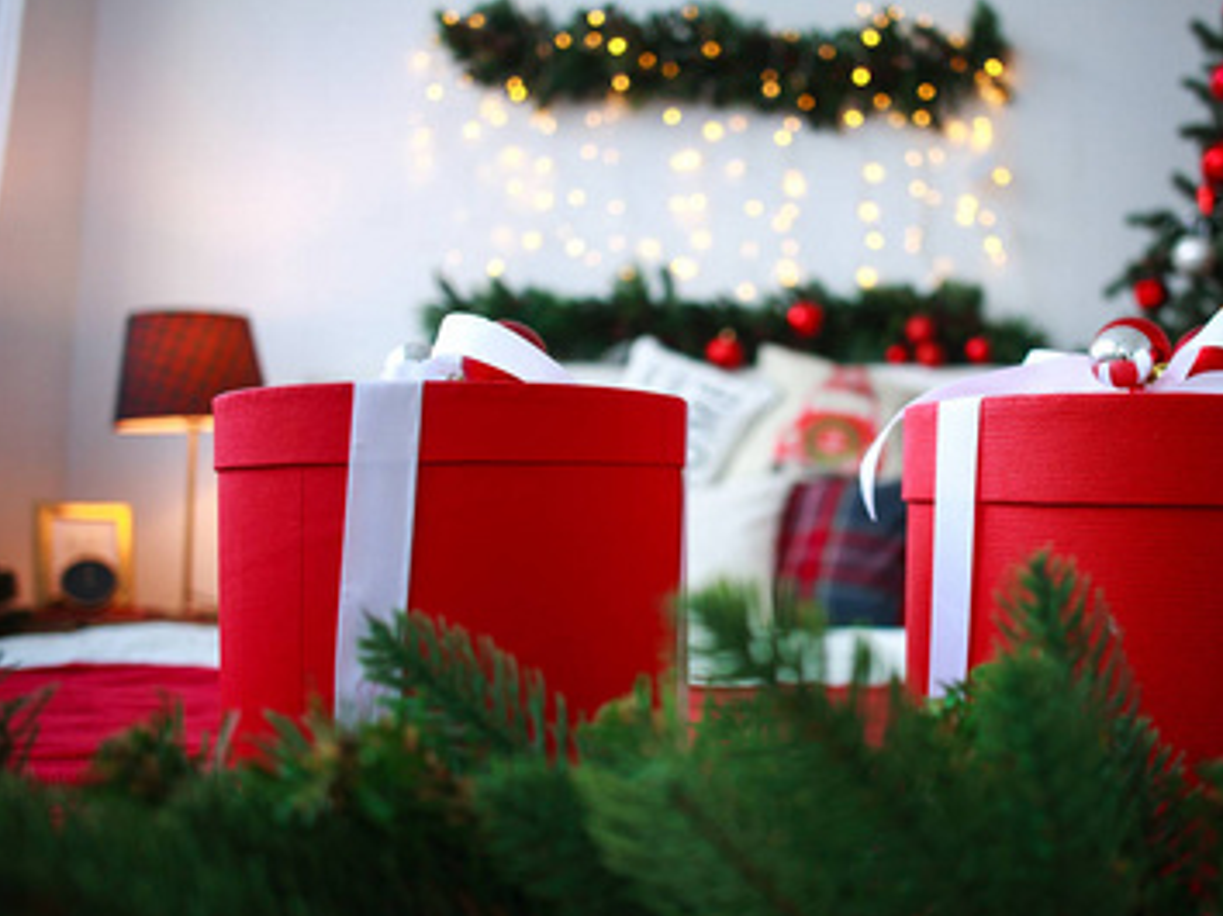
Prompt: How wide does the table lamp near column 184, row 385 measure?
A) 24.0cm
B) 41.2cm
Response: A)

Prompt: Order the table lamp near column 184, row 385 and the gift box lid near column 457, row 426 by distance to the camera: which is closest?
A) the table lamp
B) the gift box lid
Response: B)

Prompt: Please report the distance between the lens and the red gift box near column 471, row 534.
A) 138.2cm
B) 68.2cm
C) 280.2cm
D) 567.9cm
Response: B)

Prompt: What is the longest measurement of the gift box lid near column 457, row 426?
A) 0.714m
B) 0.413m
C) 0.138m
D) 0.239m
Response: D)

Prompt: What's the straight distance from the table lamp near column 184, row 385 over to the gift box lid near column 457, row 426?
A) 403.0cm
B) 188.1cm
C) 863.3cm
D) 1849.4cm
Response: B)

